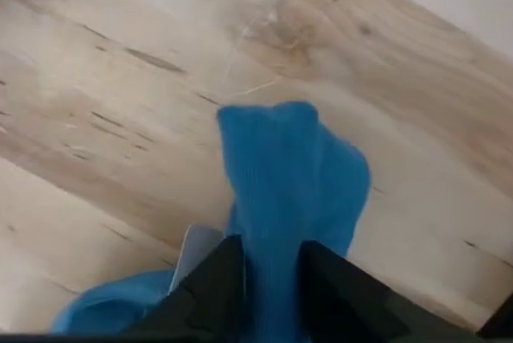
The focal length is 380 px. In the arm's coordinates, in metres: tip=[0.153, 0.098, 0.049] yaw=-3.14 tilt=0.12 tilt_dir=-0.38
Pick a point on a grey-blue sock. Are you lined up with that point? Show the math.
Grey-blue sock: pixel (290, 175)
Spot straight below the gripper: (274, 254)
Offset right in the picture ≈ 0.004 m
Offset up in the picture ≈ 0.023 m
Picture right, in the arm's axes = (cos(yaw), sin(yaw)) = (cos(-3.14), sin(-3.14)) = (-1.000, -0.002)
Picture up, in the arm's axes = (-sin(yaw), cos(yaw)) = (0.002, -1.000)
Move = offset right × picture right + offset up × picture up = 0.004 × (-1.000, -0.002) + 0.023 × (0.002, -1.000) = (-0.004, -0.023) m
Target = tip + move = (0.153, 0.098) + (-0.004, -0.023) = (0.149, 0.075) m
Distance to move = √((-0.004)² + (-0.023)²) = 0.023 m
Lined up (within 0.02 m)? 0.023 ≥ 0.02, so no
